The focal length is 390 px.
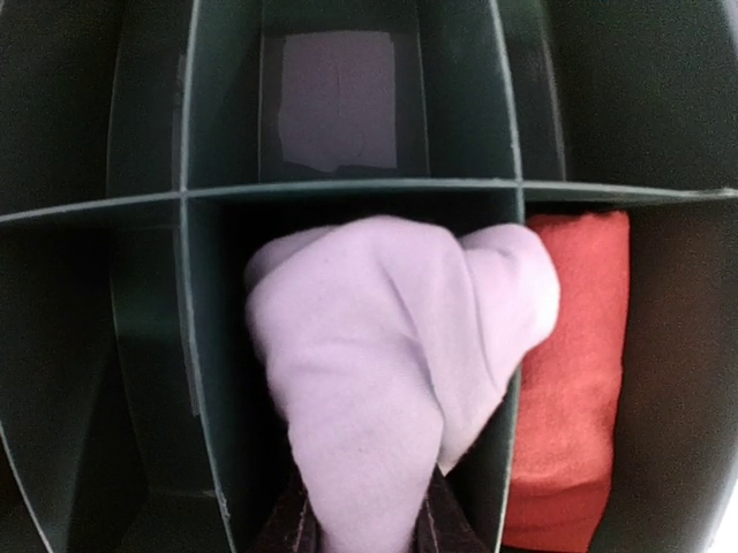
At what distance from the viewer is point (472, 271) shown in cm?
6.6

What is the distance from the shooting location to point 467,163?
0.301ft

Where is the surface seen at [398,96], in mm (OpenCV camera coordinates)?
(11, -61, 127)

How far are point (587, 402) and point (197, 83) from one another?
0.389 ft

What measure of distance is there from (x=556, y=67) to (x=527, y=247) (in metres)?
0.107

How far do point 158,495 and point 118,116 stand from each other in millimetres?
154

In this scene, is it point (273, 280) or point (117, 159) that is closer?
point (273, 280)

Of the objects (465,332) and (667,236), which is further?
(667,236)

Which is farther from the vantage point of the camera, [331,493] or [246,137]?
[246,137]

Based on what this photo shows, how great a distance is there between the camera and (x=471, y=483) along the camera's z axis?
0.283 ft

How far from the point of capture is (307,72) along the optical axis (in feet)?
0.407

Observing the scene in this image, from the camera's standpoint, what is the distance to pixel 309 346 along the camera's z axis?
0.070 m

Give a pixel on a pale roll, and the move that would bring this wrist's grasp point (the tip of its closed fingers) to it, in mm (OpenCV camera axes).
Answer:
(381, 347), offset (2, -39, -27)

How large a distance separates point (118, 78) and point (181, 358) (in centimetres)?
11.1

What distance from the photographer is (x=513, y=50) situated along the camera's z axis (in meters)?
0.127

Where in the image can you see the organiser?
(347, 194)

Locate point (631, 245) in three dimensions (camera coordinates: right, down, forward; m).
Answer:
(0.082, -0.008, 0.103)

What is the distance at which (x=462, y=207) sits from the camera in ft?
0.295

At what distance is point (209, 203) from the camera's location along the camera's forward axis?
2.88 inches
